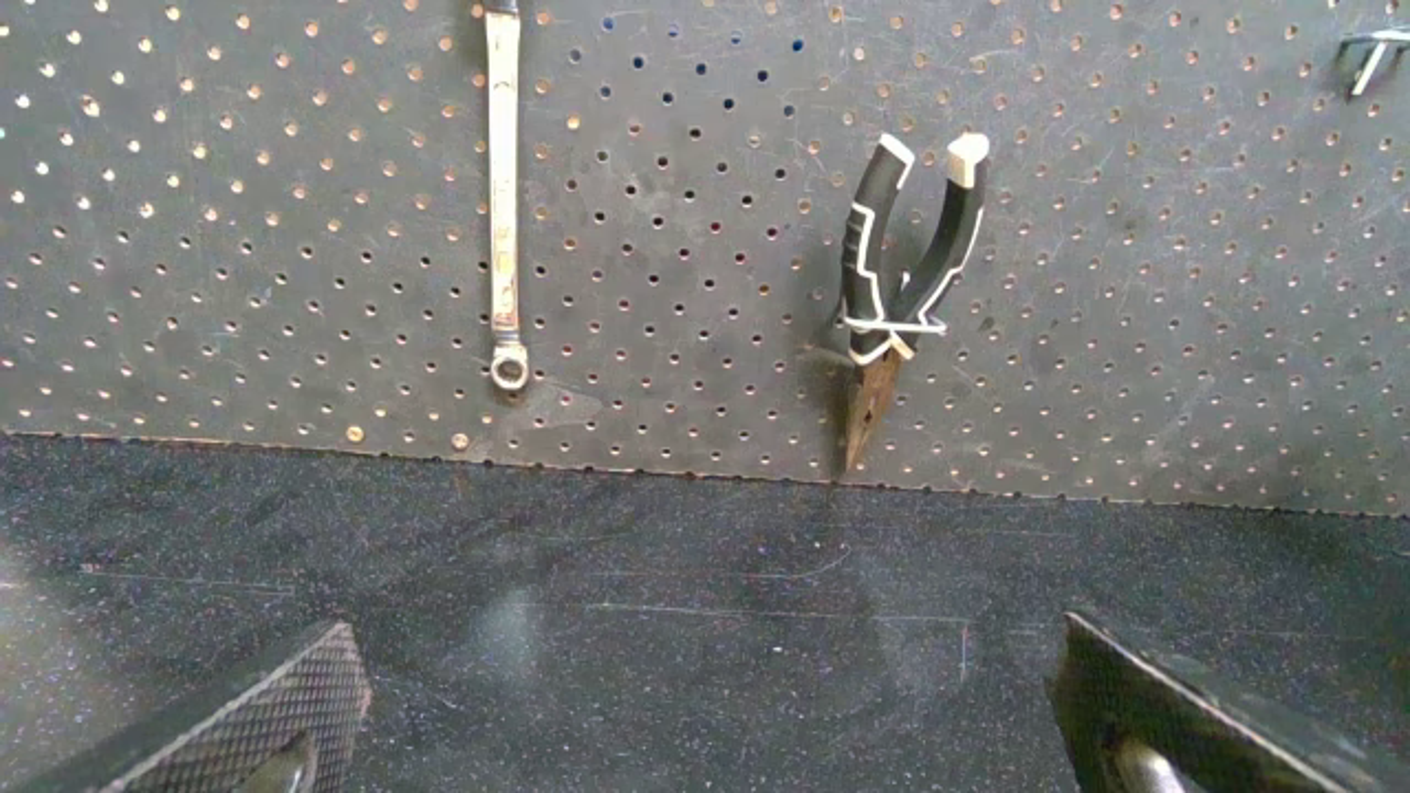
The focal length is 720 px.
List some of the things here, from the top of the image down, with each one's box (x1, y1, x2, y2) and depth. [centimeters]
- silver metal wrench: [485, 0, 529, 392], 34.9 cm
- black pegboard: [0, 0, 1410, 513], 31.3 cm
- black needle-nose pliers: [842, 132, 989, 471], 34.2 cm

